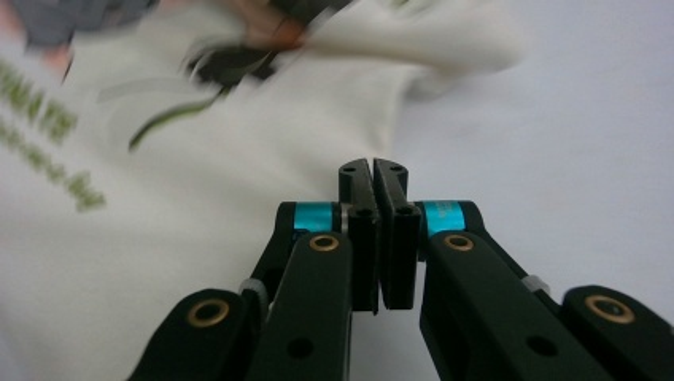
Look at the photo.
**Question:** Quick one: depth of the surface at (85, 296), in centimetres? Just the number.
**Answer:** 10.8

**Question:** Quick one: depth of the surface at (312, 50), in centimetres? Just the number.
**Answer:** 16.5

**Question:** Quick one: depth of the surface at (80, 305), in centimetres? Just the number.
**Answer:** 10.6

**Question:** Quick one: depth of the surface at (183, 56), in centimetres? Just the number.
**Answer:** 16.8

